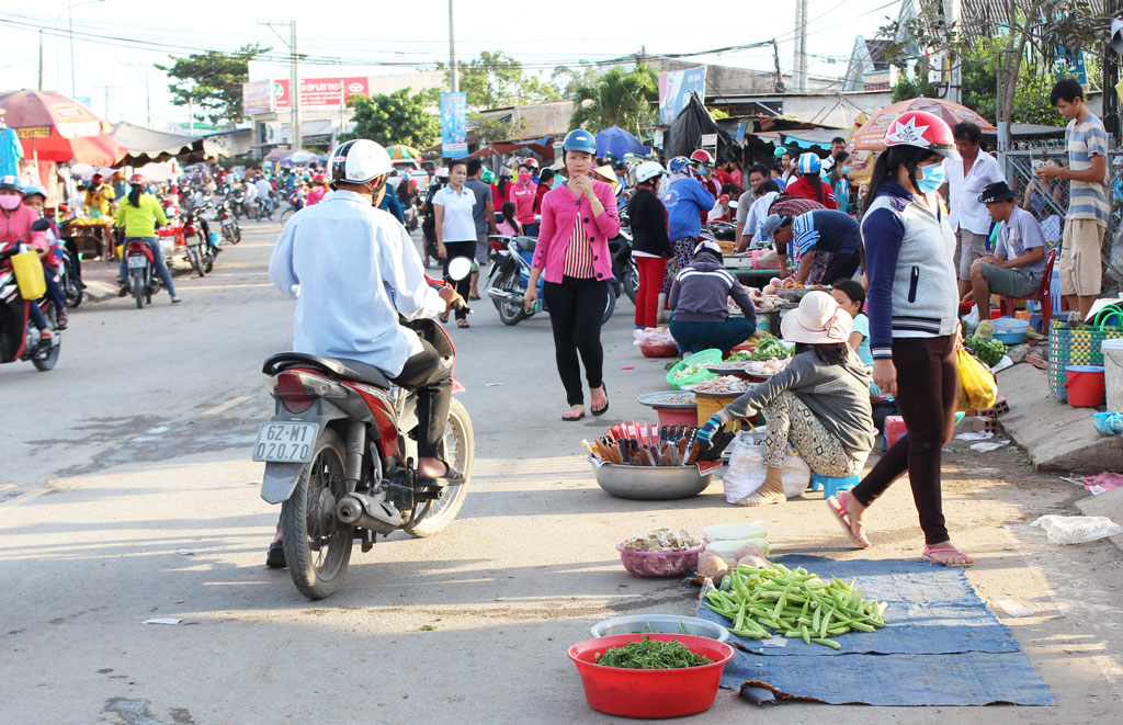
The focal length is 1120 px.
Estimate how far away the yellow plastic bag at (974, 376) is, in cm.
553.5
